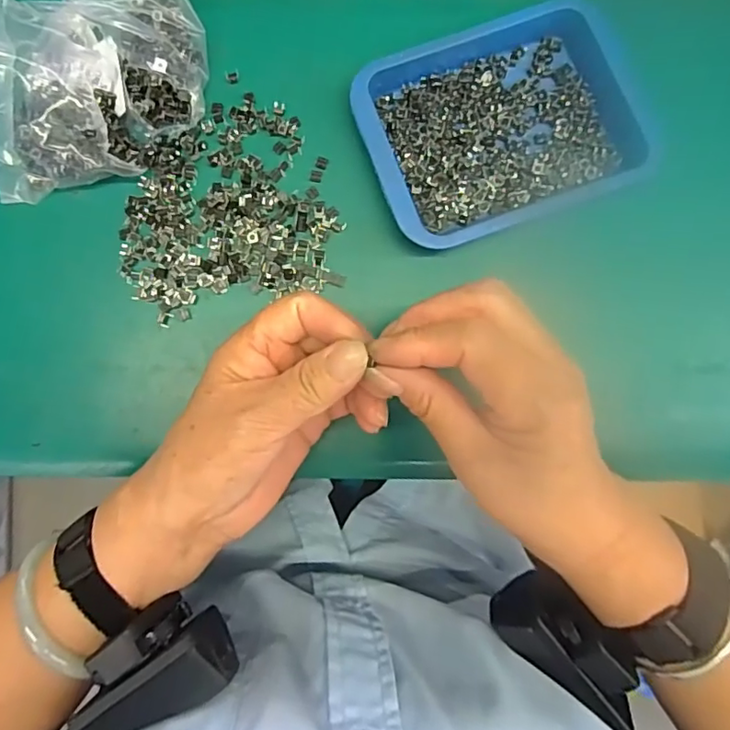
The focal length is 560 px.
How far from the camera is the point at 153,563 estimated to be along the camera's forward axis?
0.836ft

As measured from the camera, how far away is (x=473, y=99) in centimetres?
32.6

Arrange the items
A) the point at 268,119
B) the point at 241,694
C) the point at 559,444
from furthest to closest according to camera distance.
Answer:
the point at 268,119 → the point at 241,694 → the point at 559,444

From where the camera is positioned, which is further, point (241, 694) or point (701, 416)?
point (701, 416)

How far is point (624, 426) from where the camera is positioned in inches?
13.54

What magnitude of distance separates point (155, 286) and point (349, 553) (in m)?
0.225

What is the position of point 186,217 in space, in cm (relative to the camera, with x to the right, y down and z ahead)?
(-10.6, -8.8, 31.5)

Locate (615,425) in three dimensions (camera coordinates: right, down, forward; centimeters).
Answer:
(14.0, 3.0, 34.5)

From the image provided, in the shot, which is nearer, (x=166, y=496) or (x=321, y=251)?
(x=166, y=496)

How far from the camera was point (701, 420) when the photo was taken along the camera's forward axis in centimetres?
34.4

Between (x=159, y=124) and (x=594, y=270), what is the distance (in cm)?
27.6

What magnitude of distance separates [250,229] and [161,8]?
5.50 inches

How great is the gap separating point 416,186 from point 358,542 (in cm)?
24.9

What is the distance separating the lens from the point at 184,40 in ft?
0.993

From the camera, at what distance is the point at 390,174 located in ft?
1.006

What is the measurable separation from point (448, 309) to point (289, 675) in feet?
0.582

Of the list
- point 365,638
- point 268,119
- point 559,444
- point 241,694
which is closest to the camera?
point 559,444

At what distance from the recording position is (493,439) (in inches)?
9.18

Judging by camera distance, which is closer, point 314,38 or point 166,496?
point 166,496

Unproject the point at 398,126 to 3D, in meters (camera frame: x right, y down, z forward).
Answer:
(0.020, -0.144, 0.323)

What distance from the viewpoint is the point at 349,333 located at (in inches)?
9.62

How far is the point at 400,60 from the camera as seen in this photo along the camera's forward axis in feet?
1.013
